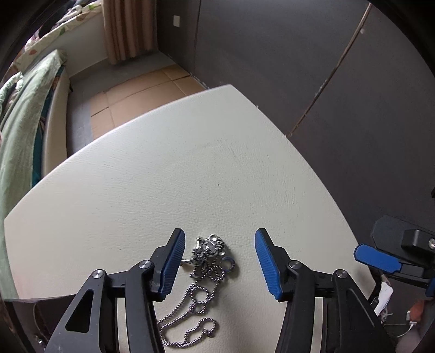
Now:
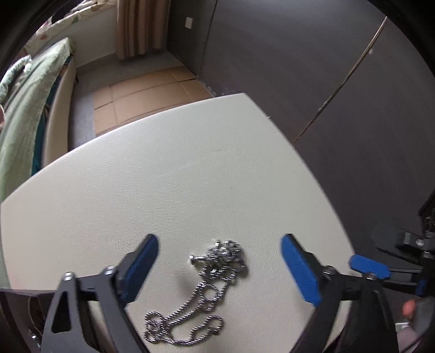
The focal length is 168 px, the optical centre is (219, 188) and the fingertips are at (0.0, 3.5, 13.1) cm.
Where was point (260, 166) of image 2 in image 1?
[250, 158]
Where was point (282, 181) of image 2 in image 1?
[274, 173]
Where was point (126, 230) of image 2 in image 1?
[117, 235]
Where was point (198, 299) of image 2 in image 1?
[189, 302]
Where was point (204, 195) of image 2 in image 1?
[192, 193]
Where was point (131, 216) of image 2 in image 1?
[121, 221]
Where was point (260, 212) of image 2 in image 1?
[250, 207]
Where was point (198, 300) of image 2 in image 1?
[190, 302]
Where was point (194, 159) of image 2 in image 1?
[182, 156]
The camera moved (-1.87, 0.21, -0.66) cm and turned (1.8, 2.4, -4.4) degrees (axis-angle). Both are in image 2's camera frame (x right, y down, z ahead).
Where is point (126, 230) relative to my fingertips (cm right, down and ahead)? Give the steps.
Match in image 1: (117, 235)
Lens distortion: too large to triangulate
Estimated depth ≈ 12.6 cm
Right of the camera ≈ -8.0 cm
Down from the camera ≈ 3.6 cm
From the fingertips = (right, down, depth) - fingertips = (-8.0, 3.6, 12.6) - (0.0, 3.5, 13.1) = (-8.0, 0.1, -0.5) cm
Between the fingers? no
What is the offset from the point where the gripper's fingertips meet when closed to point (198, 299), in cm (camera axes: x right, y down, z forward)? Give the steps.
Match in image 1: (189, 302)
Lens distortion: too large to triangulate
Estimated depth ≈ 11.6 cm
Right of the camera ≈ -1.7 cm
Down from the camera ≈ 9.2 cm
From the fingertips = (right, down, depth) - fingertips = (-1.7, 9.2, 11.6) - (0.0, 3.5, 13.1) = (-1.7, 5.7, -1.5) cm
Between the fingers? no
